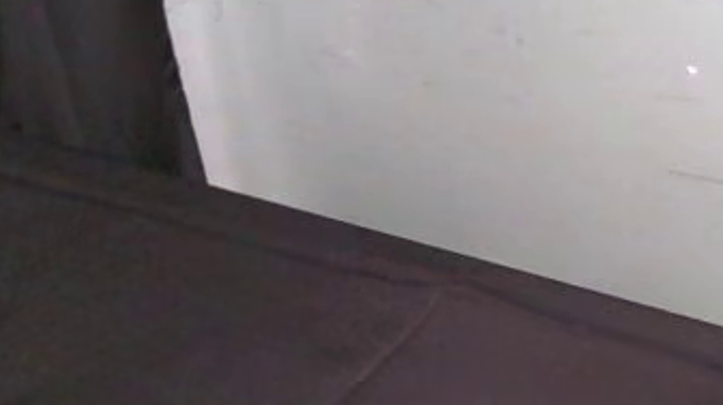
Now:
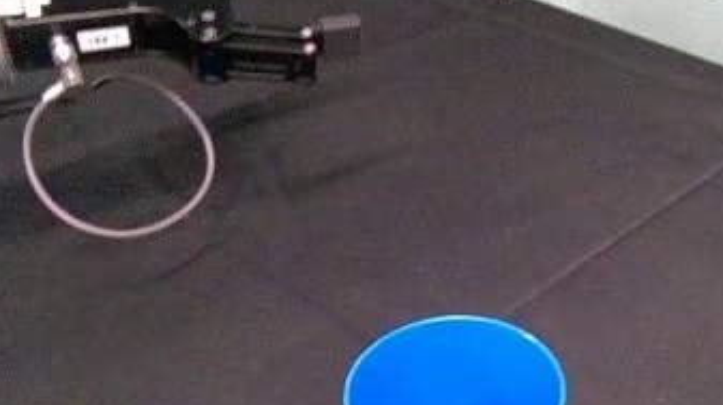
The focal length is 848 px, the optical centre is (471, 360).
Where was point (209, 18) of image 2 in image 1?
out of view
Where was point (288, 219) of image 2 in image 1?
out of view
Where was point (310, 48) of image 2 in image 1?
out of view
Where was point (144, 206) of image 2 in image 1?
out of view
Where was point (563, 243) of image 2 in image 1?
out of view
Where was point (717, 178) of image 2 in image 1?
[372, 377]
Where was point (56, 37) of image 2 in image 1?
out of view
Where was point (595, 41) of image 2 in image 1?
[256, 225]
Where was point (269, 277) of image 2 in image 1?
out of view
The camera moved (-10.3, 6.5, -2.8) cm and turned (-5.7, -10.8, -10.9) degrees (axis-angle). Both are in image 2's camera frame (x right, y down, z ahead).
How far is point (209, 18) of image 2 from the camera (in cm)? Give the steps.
Same point in image 1: out of view, so can't triangulate
Depth by eye ≈ 36.5 cm
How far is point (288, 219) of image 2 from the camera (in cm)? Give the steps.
Same point in image 1: out of view, so can't triangulate
Depth by eye ≈ 45.6 cm
